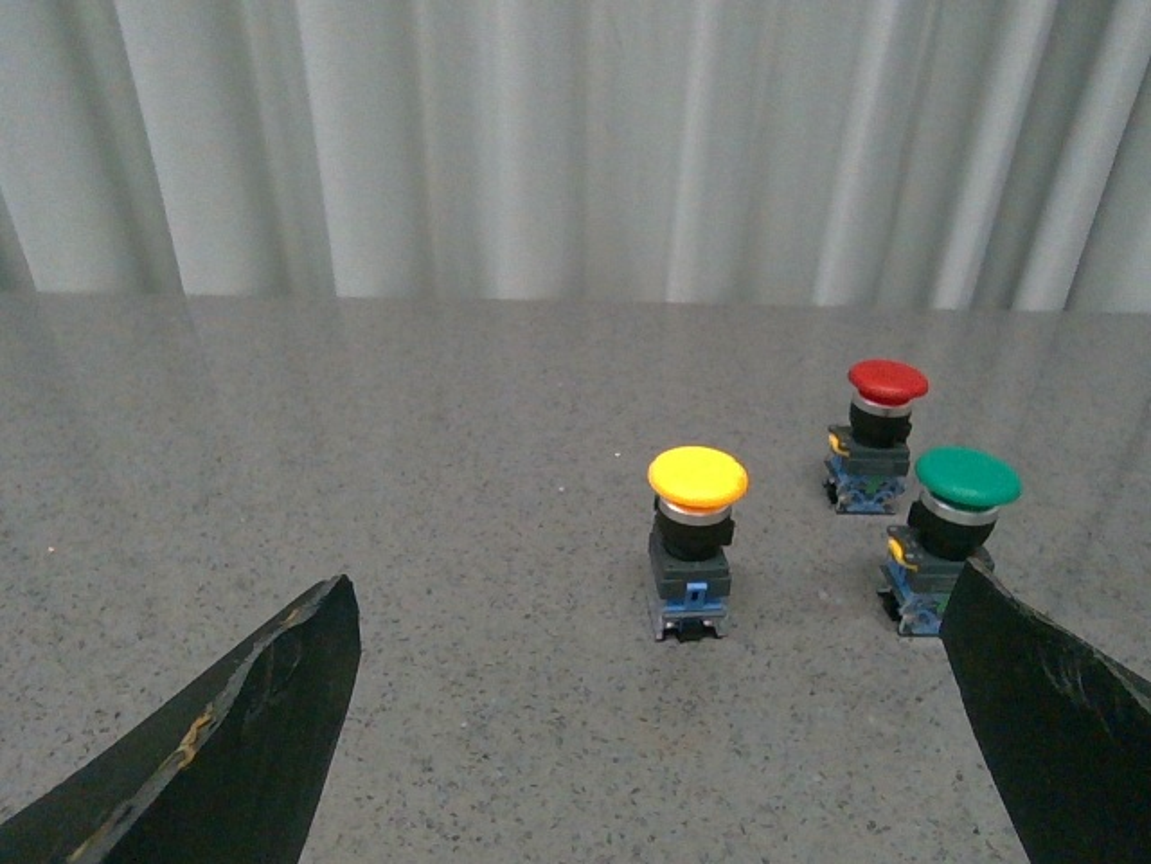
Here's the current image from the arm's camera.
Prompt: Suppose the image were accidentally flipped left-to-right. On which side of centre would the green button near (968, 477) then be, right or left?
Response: left

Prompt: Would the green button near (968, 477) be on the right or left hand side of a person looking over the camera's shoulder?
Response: right

